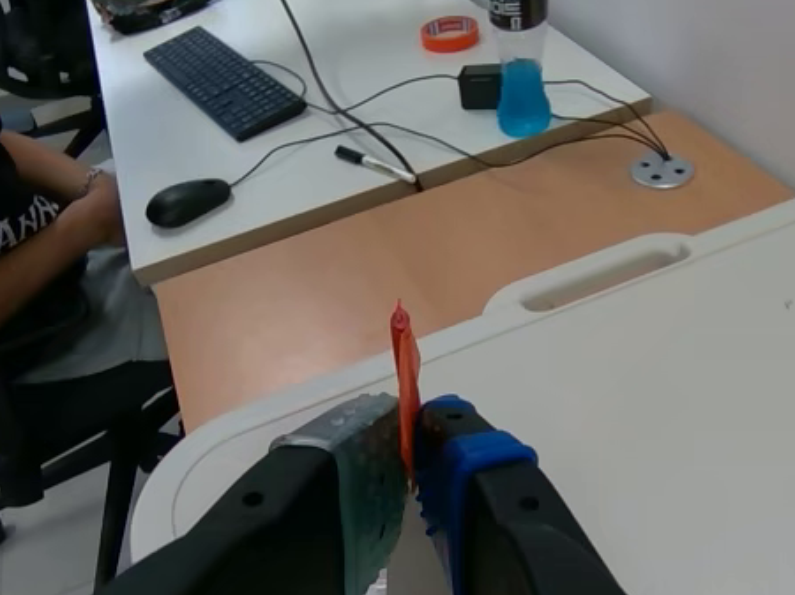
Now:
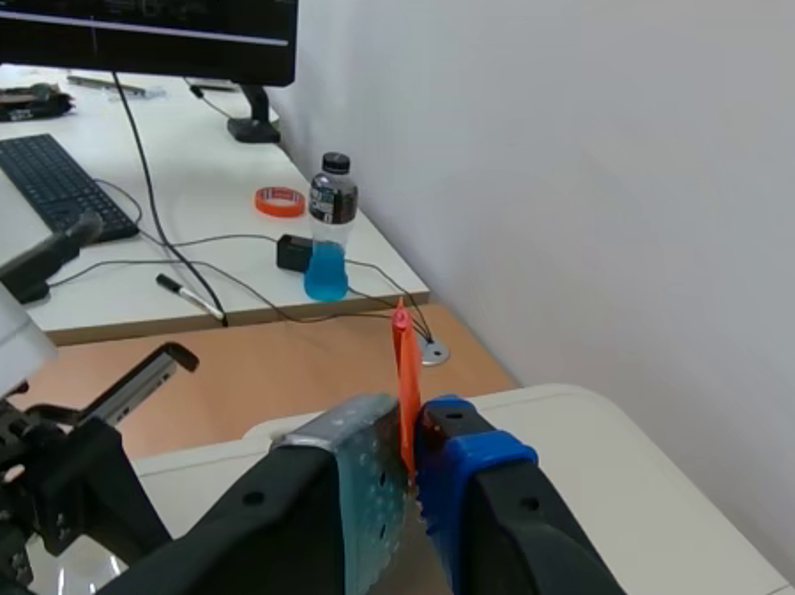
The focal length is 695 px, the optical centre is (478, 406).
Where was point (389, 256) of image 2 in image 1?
[593, 67]
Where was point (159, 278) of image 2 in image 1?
[338, 150]
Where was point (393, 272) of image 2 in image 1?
[602, 84]
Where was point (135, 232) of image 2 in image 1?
[303, 107]
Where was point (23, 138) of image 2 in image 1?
[177, 37]
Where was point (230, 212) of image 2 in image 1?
[398, 59]
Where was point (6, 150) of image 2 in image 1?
[163, 55]
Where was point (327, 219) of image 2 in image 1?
[515, 25]
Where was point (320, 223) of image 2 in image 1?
[507, 33]
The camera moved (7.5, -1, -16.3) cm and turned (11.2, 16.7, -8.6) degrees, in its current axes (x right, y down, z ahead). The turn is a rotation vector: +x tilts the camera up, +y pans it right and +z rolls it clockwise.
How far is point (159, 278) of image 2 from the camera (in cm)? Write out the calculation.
In image 1: (338, 150)
Lens distortion: small
With the camera's turn undone = (338, 150) rotated by (-11.2, -16.7, 8.6) degrees = (156, 245)
Shift in y = 245 - 278 = -33 px
Pixels from centre = 245 - 406 = -161 px
Depth = (focal length * move down - pixels from centre * move ahead) / shift = (695 * (-1) - (-161) * (-16.3)) / (-33) = (-695 - 2624.3) / (-33) = -3319.3 / (-33) = 100.6 cm
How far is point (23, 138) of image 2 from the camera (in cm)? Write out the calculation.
In image 1: (177, 37)
Lens distortion: too large to triangulate
Estimated depth: about 123.5 cm
